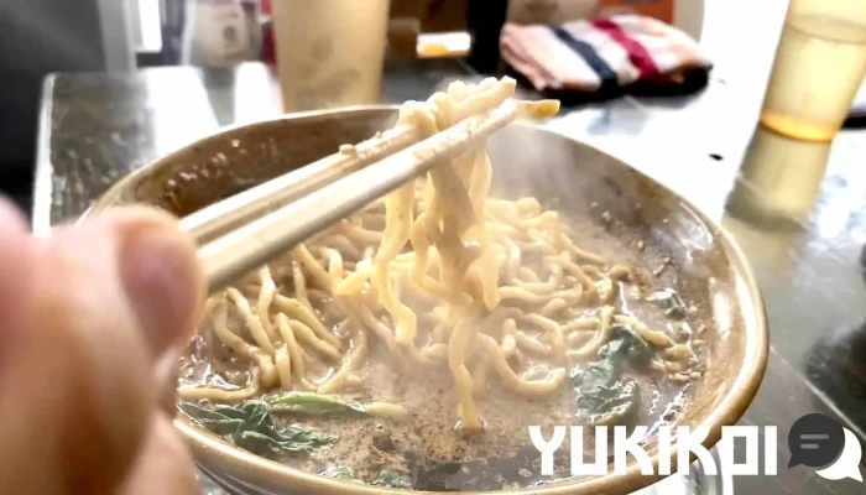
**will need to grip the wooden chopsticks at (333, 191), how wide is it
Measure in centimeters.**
1.6cm.

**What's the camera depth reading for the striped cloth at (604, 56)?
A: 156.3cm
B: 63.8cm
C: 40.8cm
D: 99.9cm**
B

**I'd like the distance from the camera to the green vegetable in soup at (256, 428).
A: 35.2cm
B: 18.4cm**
A

